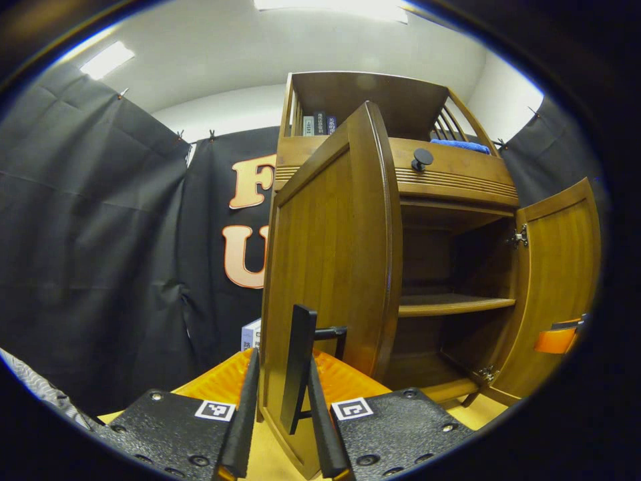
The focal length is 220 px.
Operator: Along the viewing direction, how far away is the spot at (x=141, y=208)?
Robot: 0.667 metres
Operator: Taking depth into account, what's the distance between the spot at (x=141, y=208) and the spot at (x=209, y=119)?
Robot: 1.562 metres
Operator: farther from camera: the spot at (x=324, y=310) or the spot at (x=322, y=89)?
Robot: the spot at (x=322, y=89)
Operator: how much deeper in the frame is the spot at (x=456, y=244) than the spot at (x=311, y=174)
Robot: 0.392 metres
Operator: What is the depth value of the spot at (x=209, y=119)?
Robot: 1.599 metres
